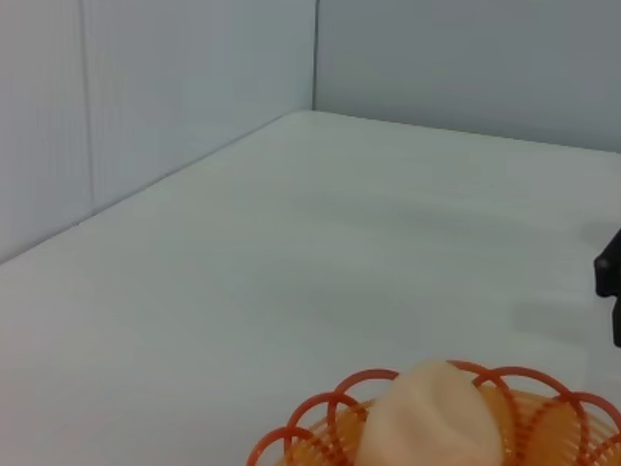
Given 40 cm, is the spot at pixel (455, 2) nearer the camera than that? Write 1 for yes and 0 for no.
0
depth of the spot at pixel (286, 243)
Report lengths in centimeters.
Approx. 64.2 cm
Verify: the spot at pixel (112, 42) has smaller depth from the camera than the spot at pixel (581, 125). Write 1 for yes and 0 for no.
1
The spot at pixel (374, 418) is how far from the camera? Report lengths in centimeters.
Approx. 35.5 cm
